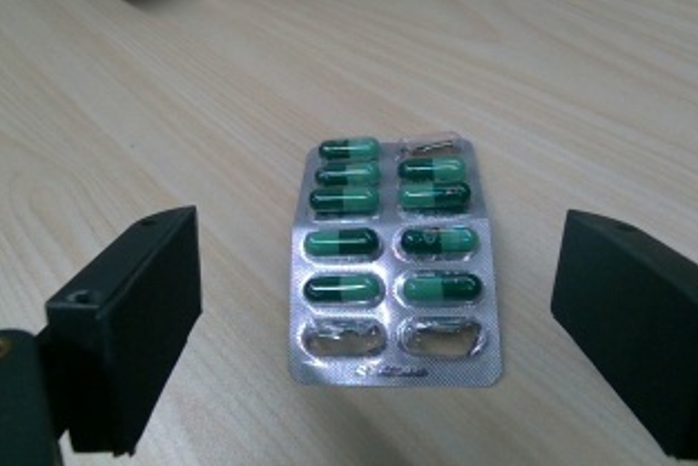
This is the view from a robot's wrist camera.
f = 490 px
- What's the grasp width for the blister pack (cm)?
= 5.7
